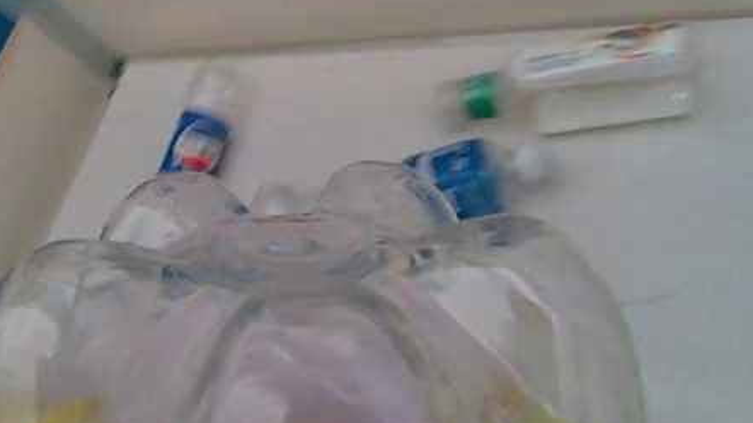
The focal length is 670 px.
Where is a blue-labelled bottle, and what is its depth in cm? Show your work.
Position in the image: (481, 174)
Edge pixels: (436, 185), (553, 162)
Apparent span = √((553 - 436)² + (185 - 162)²) = 119 px
Physical span ≈ 9.1 cm
Depth = focal length · physical span / apparent span = 670 · 9.1 / 119 = 51.2 cm
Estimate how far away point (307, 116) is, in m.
0.712
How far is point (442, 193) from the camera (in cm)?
52.3
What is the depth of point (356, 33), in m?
0.734
